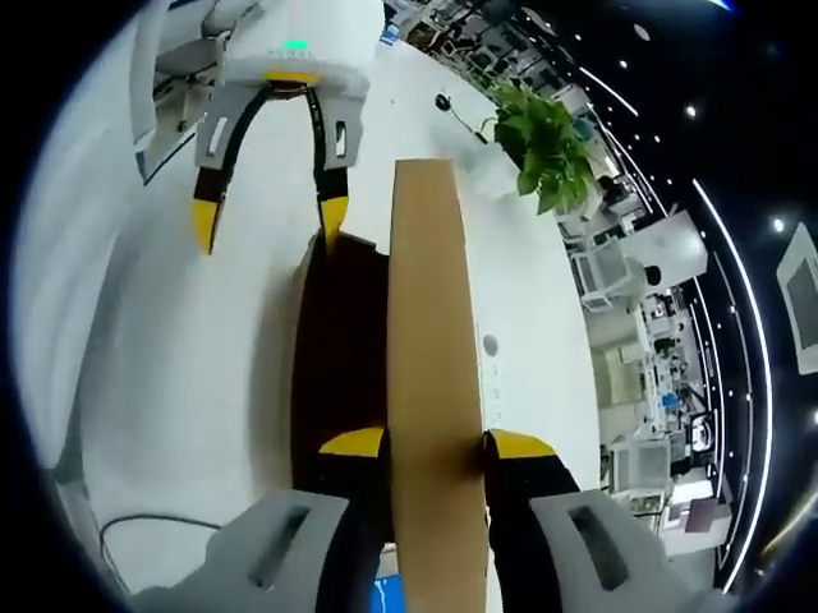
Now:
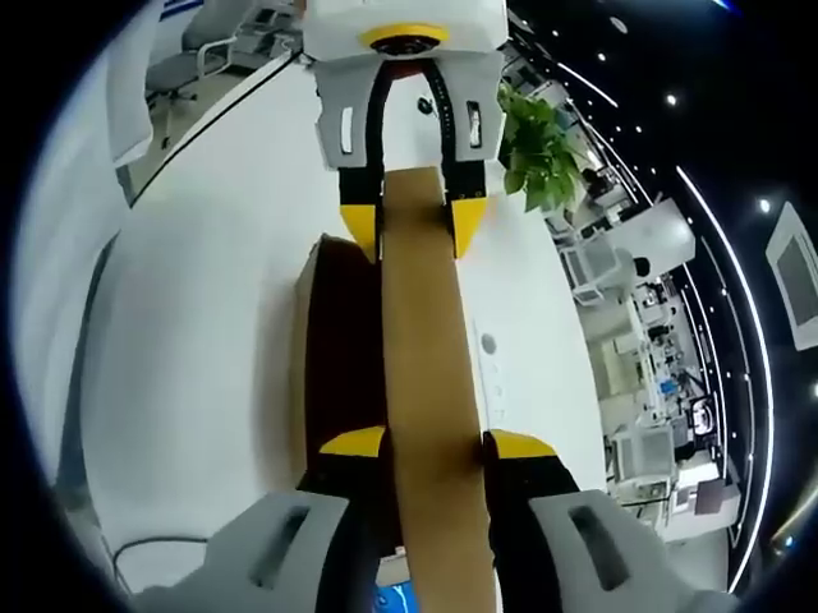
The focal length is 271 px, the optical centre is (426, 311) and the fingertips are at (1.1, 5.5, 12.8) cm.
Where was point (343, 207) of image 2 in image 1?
[328, 201]
